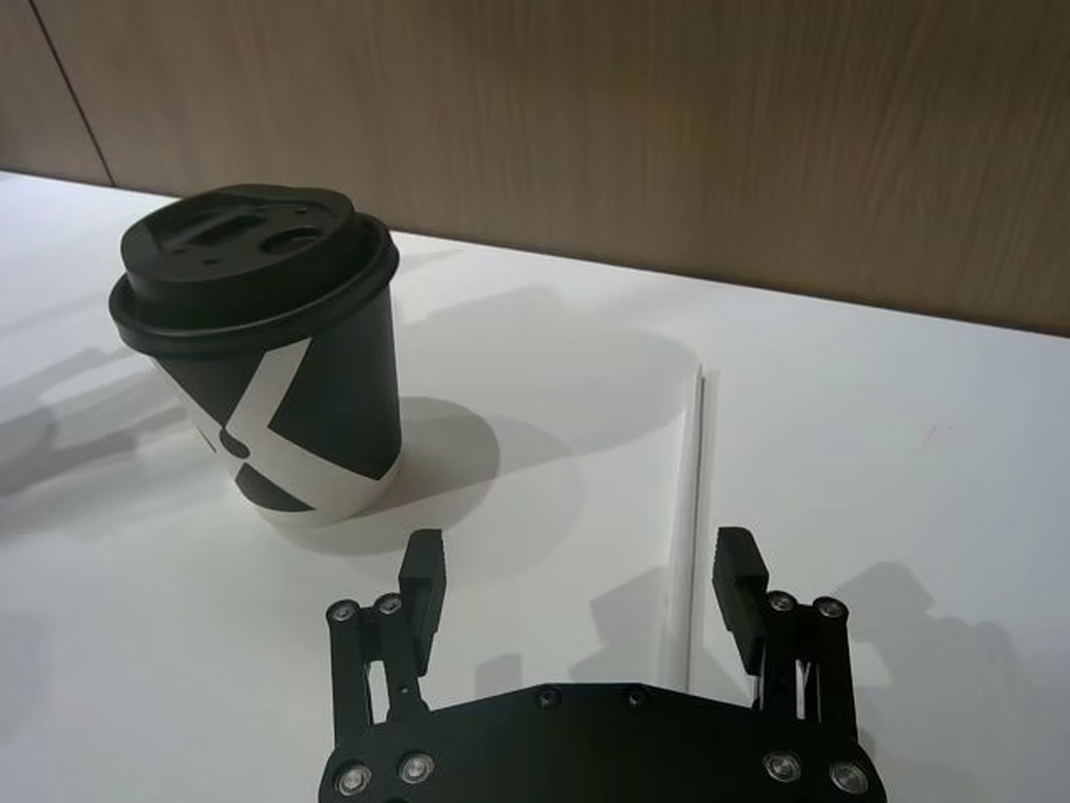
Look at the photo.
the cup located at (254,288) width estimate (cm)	7.4
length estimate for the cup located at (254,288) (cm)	11.6
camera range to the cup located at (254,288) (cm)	18.4
